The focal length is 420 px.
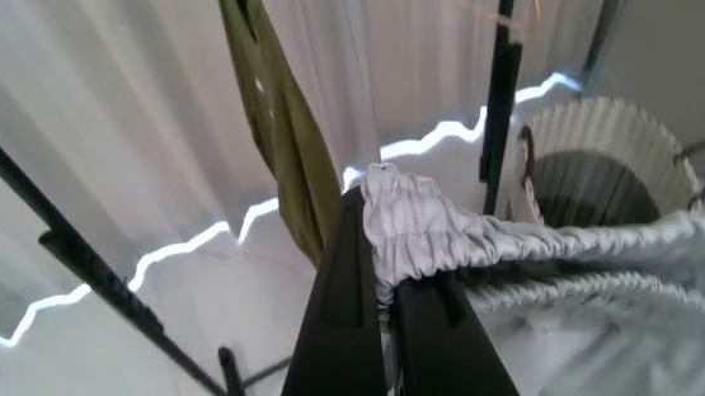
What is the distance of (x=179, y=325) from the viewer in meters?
1.238

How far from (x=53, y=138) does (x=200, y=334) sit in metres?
0.690

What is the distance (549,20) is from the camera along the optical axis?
5.399ft

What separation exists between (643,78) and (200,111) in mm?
1484

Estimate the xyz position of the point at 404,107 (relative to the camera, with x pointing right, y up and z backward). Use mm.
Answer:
(197, 345, -1585)

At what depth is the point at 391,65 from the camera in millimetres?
1442

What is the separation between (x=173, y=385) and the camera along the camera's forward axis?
1.101 metres

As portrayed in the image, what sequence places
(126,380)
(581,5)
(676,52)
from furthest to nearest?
(581,5) > (676,52) > (126,380)

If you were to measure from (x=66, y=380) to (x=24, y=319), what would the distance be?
33.6 centimetres

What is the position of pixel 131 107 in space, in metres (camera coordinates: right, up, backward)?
(-0.630, 0.259, -1.151)

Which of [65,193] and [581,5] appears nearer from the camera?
[65,193]

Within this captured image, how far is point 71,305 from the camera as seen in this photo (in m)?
1.350

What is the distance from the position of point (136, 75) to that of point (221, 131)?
0.302 m

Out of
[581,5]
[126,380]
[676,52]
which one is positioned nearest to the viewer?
[126,380]

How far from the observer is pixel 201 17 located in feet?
3.599

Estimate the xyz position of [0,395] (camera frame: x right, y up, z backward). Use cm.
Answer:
(-103.3, -58.0, -113.9)

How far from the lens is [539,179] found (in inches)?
44.36

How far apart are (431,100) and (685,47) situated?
791 mm

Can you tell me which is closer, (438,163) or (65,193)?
(65,193)

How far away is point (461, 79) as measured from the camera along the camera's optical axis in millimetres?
1608

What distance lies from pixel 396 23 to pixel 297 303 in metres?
0.948

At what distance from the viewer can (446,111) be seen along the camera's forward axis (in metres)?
1.687

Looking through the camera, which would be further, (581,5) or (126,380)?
(581,5)
